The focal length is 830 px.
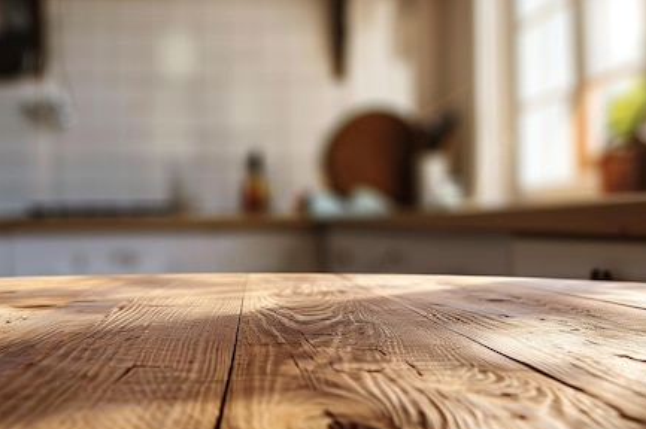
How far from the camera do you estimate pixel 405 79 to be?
3631mm

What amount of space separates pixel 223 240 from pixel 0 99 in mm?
1185

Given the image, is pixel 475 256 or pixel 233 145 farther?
pixel 233 145

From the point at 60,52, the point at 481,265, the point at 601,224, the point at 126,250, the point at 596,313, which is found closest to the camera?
the point at 596,313

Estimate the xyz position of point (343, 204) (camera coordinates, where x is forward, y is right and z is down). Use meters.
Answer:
(3.24, 0.08, -0.04)

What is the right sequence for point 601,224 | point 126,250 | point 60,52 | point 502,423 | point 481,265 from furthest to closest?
1. point 60,52
2. point 126,250
3. point 481,265
4. point 601,224
5. point 502,423

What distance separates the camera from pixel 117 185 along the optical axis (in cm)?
341

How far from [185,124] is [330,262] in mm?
976

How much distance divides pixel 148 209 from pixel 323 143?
79 cm

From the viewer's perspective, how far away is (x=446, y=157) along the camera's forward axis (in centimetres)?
353

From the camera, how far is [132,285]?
931mm

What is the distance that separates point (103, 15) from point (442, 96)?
4.85 ft

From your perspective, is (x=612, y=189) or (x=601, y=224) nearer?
(x=601, y=224)

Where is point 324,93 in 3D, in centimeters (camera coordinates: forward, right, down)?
(355, 1, -52)

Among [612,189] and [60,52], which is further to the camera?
[60,52]

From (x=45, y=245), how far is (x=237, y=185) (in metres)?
0.93

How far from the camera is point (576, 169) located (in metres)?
2.74

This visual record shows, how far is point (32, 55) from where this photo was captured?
3.32 metres

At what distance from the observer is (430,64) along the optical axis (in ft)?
12.0

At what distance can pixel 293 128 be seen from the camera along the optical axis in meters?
3.54

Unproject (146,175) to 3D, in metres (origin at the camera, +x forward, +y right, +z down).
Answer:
(3.43, -0.73, -0.17)

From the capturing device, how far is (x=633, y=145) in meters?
1.96

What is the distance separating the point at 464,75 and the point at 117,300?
2.86 m
